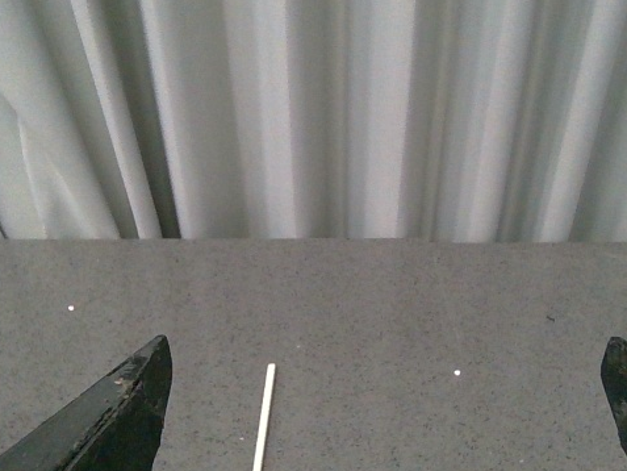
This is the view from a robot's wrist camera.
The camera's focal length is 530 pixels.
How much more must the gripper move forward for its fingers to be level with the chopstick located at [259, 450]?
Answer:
Still 19.3 centimeters.
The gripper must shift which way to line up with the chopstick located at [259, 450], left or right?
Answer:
Left, no doubt.
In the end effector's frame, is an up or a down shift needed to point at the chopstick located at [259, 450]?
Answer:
Move down.
